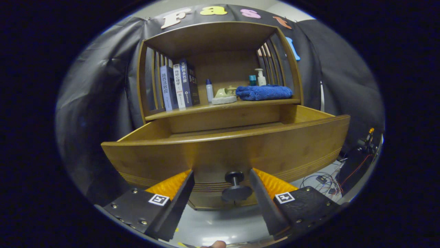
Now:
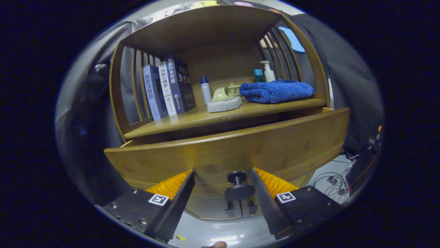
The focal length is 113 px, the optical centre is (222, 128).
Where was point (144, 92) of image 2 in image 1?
[160, 87]
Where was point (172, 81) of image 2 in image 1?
[184, 81]
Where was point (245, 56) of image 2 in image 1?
[244, 63]
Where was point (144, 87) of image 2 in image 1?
[160, 83]
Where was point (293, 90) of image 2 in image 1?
[273, 91]
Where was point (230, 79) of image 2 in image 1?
[230, 82]
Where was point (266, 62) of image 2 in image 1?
[260, 70]
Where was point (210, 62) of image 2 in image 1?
[214, 67]
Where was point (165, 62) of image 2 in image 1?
[179, 65]
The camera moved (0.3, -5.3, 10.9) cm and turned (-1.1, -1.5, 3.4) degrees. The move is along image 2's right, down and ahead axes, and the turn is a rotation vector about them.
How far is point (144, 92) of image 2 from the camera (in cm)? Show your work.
In image 1: (160, 87)
Lens distortion: too large to triangulate
Estimated depth ≈ 31.5 cm
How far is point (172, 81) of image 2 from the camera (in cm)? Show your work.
In image 1: (184, 81)
Lens distortion: too large to triangulate
Estimated depth ≈ 34.4 cm
